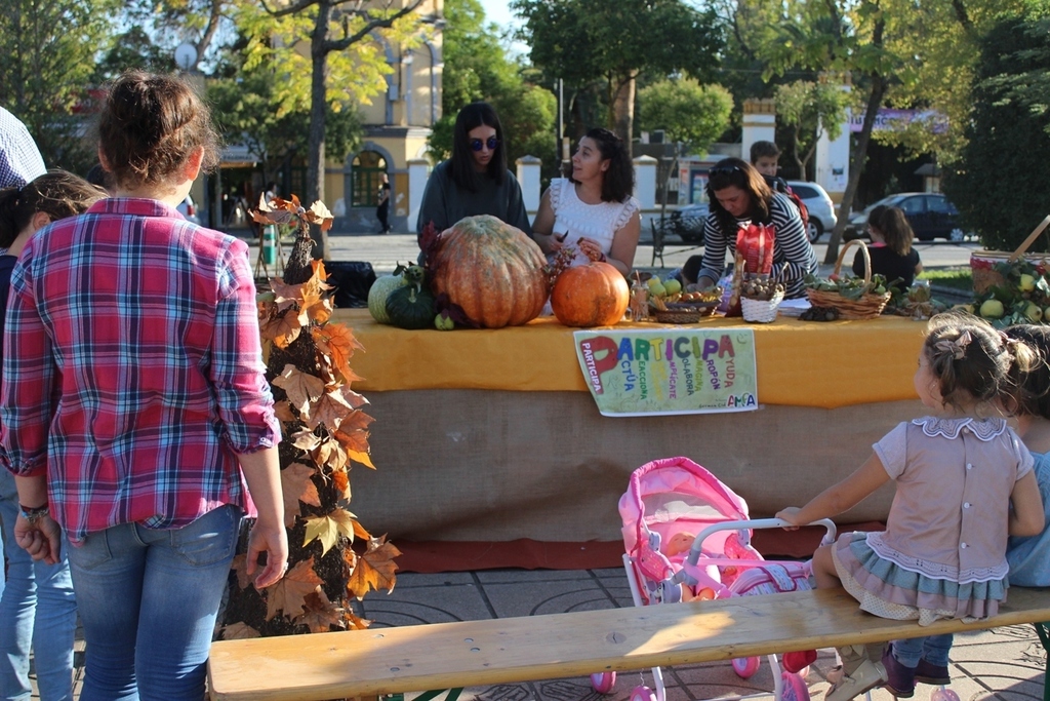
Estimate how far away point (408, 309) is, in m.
4.363
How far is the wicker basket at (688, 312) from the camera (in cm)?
459.8
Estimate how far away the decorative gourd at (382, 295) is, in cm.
445.9
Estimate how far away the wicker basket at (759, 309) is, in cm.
462.5
